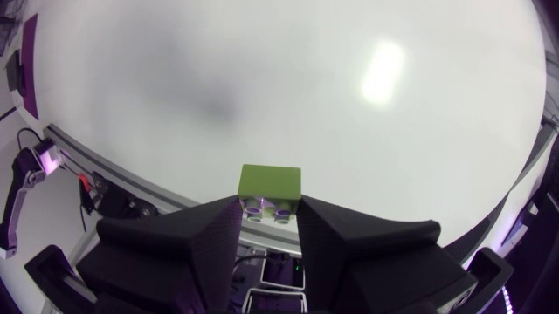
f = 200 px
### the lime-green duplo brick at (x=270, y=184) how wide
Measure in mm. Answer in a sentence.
To fit around the lime-green duplo brick at (x=270, y=184), the fingers should spread 32 millimeters.

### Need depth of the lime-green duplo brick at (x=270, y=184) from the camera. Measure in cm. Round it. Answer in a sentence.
The range from the camera to the lime-green duplo brick at (x=270, y=184) is 10 centimeters.

